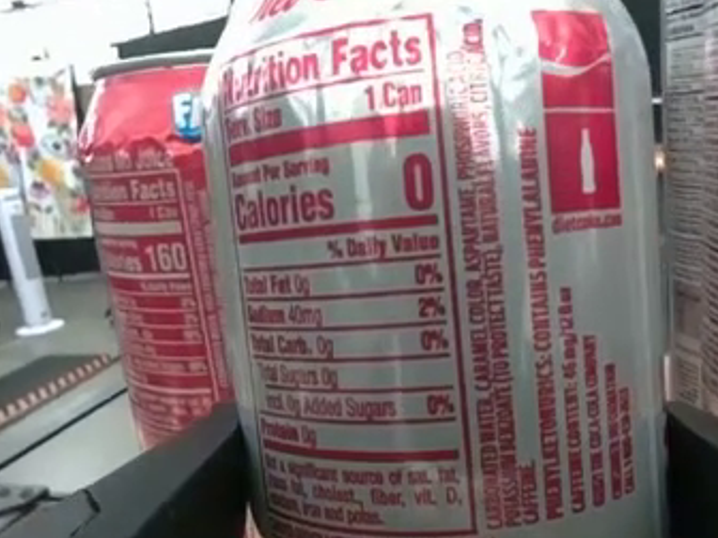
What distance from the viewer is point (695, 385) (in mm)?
125

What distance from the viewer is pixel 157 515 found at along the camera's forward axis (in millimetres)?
71

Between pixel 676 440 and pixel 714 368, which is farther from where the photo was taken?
pixel 714 368

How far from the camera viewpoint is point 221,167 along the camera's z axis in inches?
3.65

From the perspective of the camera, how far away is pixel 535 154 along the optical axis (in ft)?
0.255

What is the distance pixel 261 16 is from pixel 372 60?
0.060 feet

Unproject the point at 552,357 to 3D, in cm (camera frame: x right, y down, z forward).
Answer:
(2.3, 1.0, 7.9)

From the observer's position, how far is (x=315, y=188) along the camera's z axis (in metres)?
0.081

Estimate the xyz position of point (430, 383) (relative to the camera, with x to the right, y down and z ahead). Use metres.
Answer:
(0.008, 0.013, 0.079)

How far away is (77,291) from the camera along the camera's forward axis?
5.235 metres

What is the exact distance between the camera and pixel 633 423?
8.5cm

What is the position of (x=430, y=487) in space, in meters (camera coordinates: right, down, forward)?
(0.008, 0.025, 0.079)

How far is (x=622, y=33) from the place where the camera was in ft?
0.285

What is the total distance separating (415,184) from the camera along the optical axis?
78 millimetres

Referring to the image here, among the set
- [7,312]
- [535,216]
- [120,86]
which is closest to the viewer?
[535,216]

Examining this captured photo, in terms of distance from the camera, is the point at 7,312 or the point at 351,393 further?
the point at 7,312

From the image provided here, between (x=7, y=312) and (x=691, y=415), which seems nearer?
(x=691, y=415)

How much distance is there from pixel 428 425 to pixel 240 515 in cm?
3.4

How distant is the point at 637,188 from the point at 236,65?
5.2 centimetres

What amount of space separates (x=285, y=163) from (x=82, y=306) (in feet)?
16.543

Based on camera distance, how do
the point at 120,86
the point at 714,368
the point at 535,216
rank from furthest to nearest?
the point at 120,86 > the point at 714,368 > the point at 535,216

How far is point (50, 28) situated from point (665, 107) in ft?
18.421

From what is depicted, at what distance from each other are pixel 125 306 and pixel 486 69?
11.1 centimetres
